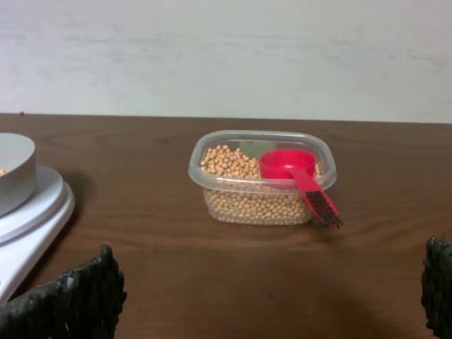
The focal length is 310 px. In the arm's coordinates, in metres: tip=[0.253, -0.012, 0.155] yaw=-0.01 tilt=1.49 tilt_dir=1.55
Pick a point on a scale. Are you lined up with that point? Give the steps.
Scale: pixel (9, 240)
Where the gripper would land if lowered straight down: below the picture
Gap right in the picture ≈ -0.234 m
Gap up in the picture ≈ 0.147 m
Picture right, in the arm's axes = (cos(yaw), sin(yaw)) = (cos(-0.01), sin(-0.01)) = (1.000, -0.010)
Picture up, in the arm's axes = (-sin(yaw), cos(yaw)) = (0.010, 1.000)
Move = gap right * picture right + gap up * picture up = -0.234 * (1.000, -0.010) + 0.147 * (0.010, 1.000) = (-0.233, 0.149) m
Target = tip + move = (0.253, -0.012) + (-0.233, 0.149) = (0.020, 0.137) m
Length of the move = sqrt((-0.233)^2 + 0.149^2) = 0.277 m
Lined up (within 0.02 m)? 0.277 >= 0.02, so no
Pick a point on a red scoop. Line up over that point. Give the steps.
Red scoop: pixel (292, 159)
Where the gripper would land if lowered straight down: below the picture
Gap right in the picture ≈ 0.034 m
Gap up in the picture ≈ 0.258 m
Picture right, in the arm's axes = (cos(yaw), sin(yaw)) = (cos(-0.01), sin(-0.01)) = (1.000, -0.010)
Picture up, in the arm's axes = (-sin(yaw), cos(yaw)) = (0.010, 1.000)
Move = gap right * picture right + gap up * picture up = 0.034 * (1.000, -0.010) + 0.258 * (0.010, 1.000) = (0.037, 0.258) m
Target = tip + move = (0.253, -0.012) + (0.037, 0.258) = (0.290, 0.246) m
Length of the move = sqrt(0.037^2 + 0.258^2) = 0.261 m
Lined up to begin with (within 0.02 m)? 0.261 >= 0.02, so no
